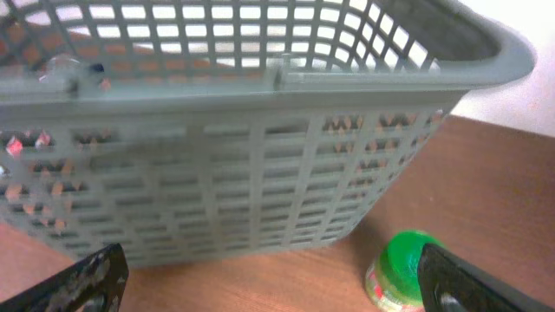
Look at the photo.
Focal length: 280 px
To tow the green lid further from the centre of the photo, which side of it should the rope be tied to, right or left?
right

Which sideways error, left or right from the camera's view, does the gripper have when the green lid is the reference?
left

